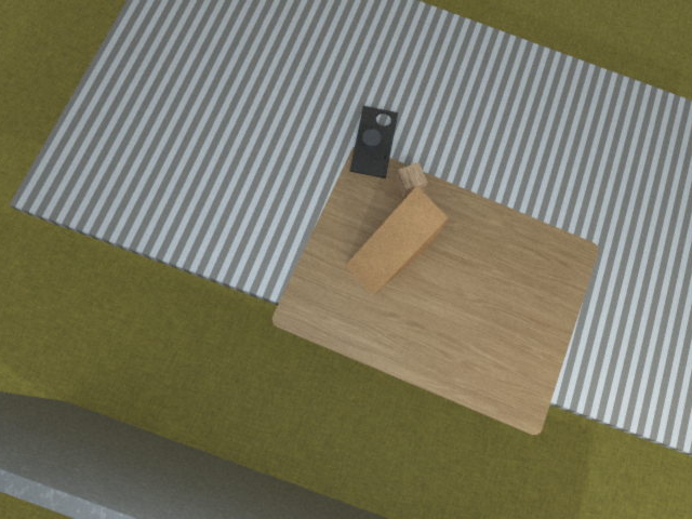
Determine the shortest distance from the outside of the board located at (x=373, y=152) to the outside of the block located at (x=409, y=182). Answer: 1.9 cm
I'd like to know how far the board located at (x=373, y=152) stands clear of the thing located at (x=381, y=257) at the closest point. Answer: 8.2 cm
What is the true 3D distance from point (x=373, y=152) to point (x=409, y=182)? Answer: 10.9 cm
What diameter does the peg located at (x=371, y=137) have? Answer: 3.7 cm
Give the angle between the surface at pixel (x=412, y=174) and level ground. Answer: 0 deg
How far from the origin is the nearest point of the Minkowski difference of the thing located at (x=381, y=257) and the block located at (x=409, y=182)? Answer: 3.0 cm
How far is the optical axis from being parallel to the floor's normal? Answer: 16 deg
